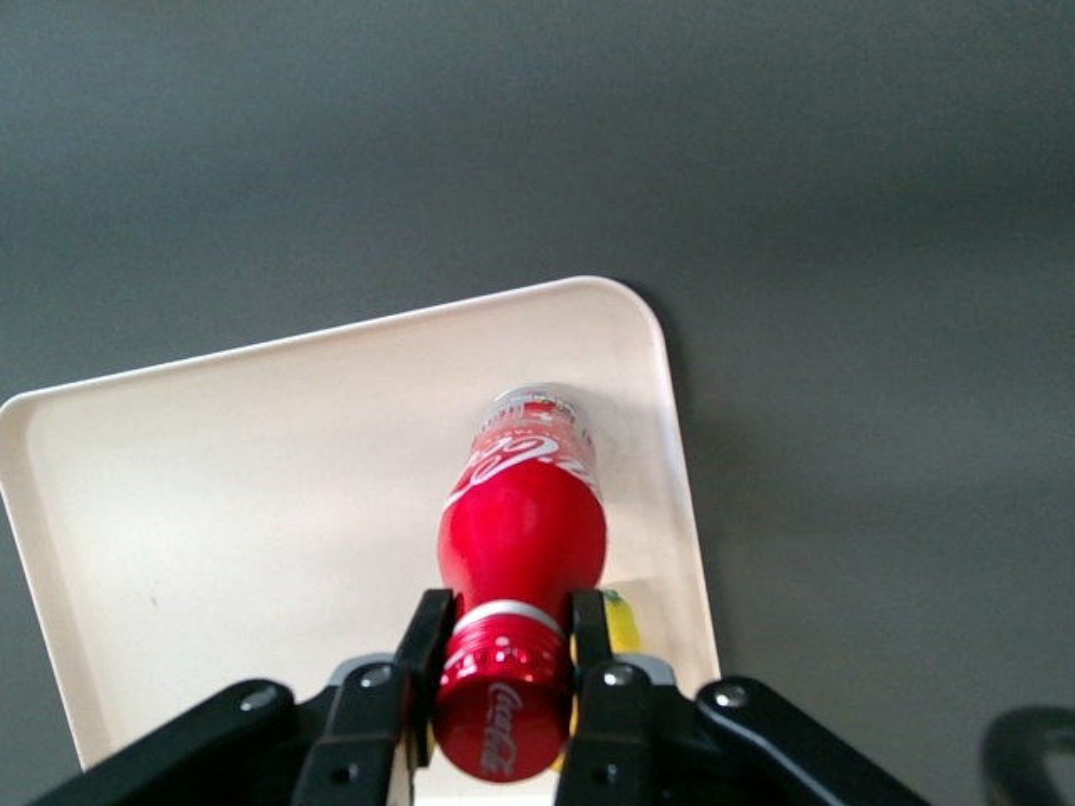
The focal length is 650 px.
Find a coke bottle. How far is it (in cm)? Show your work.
Pixel: (521, 544)
Endpoints: (444, 581), (595, 585)
Size in pixels = sqrt((595 - 444)^2 + (585 - 581)^2) = 151 px
True size ≈ 3.7 cm
Distance = focal length * true size / size in pixels = 650 * 3.7 / 151 = 15.9 cm
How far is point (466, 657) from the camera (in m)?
0.12
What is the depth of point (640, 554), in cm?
30.8
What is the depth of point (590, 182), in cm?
28.9
